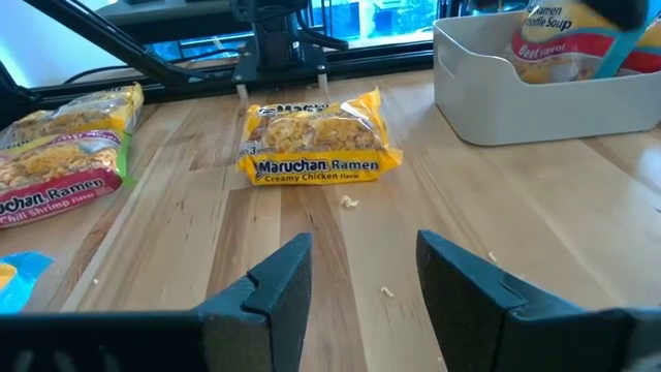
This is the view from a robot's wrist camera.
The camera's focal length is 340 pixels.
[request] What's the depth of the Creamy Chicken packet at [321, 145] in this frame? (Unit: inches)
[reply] Approximately 10.3 in.
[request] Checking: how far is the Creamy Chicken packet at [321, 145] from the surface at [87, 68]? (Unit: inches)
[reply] Approximately 20.9 in.
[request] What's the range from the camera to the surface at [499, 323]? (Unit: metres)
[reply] Approximately 0.060 m.
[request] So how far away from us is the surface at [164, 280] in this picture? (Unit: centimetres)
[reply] Approximately 21.0 cm.
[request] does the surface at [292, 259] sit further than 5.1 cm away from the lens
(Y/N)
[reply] Y.
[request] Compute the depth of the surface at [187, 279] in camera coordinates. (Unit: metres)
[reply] Approximately 0.209 m.
